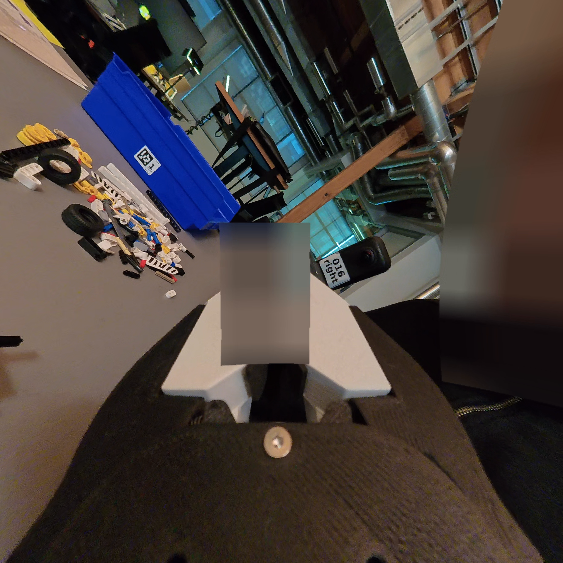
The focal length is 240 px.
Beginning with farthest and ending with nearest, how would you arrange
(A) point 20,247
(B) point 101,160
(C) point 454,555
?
1. (B) point 101,160
2. (A) point 20,247
3. (C) point 454,555

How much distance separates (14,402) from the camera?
4.43 inches

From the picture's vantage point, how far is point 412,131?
2.704 meters

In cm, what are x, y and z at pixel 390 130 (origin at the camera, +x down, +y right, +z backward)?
(-215.4, 154.8, -336.6)

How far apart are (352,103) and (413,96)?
1.872m

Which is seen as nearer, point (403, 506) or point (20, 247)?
point (403, 506)

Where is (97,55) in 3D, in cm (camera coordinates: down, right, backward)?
(-155.4, -126.4, -162.3)

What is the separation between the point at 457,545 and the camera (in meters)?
0.038

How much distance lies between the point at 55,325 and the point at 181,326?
12.7cm

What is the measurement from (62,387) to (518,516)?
27.8cm

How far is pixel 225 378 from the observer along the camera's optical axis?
6.7cm

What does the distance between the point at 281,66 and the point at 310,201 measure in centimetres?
359.9

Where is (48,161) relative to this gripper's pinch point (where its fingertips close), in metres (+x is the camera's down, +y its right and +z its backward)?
(-0.096, -0.215, -0.065)

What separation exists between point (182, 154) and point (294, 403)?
435 millimetres

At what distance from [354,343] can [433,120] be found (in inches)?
121.26

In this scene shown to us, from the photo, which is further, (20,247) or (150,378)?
(20,247)

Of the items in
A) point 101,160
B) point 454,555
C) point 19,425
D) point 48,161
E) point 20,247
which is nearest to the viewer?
point 454,555

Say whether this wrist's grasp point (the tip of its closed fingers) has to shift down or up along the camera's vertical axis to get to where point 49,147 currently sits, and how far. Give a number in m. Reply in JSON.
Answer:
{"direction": "up", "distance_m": 0.116}

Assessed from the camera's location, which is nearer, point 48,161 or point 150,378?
point 150,378

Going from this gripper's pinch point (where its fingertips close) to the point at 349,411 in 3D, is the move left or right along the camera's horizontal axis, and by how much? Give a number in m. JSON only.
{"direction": "right", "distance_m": 0.017}

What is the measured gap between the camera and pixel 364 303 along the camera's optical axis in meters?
3.256

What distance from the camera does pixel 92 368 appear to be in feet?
0.501

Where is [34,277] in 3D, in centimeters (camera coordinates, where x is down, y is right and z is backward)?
(-0.2, -16.4, -15.7)

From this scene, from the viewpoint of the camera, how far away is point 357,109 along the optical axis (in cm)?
382.6

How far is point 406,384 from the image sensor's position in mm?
66

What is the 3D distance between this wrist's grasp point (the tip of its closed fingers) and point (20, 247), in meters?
0.179

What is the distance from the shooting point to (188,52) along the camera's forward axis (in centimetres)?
297.7
